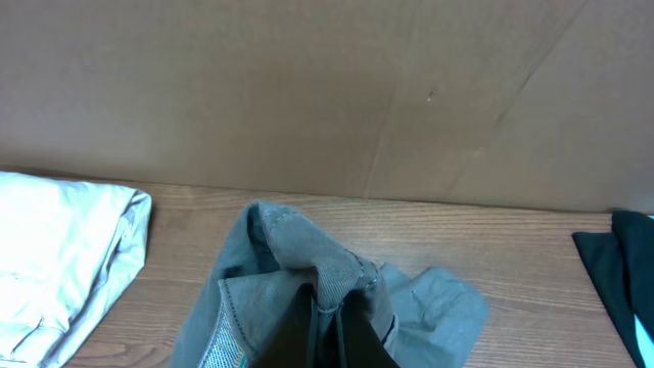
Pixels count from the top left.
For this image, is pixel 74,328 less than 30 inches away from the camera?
yes
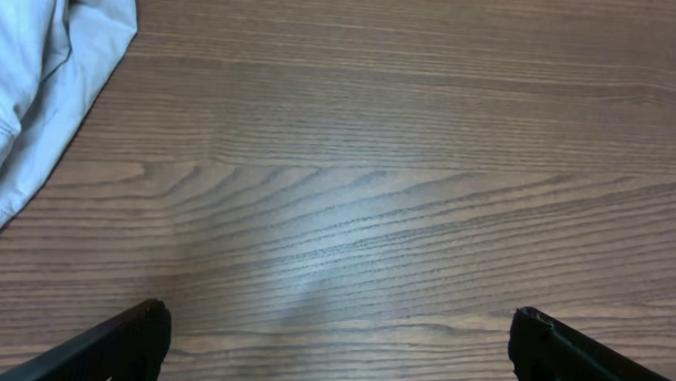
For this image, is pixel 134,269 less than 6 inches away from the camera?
no
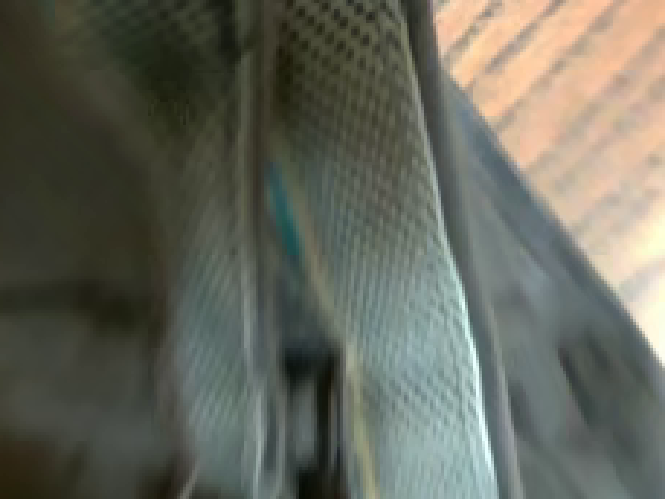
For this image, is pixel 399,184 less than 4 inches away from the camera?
no
